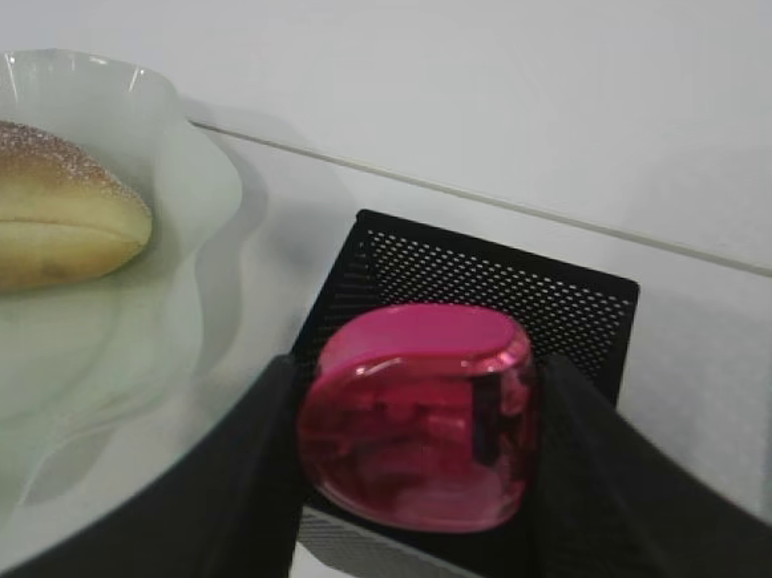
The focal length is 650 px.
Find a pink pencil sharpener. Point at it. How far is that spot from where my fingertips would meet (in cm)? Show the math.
Where the fingertips would meet: pixel (414, 373), depth ≈ 12.1 cm
Pink pencil sharpener: pixel (416, 424), depth ≈ 10.6 cm
Ahead = object depth − fingertip depth = 10.6 − 12.1 = -1.5 cm
Right of the fingertips ≈ 0.0 cm
Down from the fingertips ≈ 0.5 cm
Straight-line distance = √(ahead² + right² + down²) = √((-1.5)² + 0.0² + 0.5²) = 1.6 cm
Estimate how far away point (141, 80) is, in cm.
28.4
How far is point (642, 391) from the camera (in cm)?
24.7
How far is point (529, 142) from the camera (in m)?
0.319
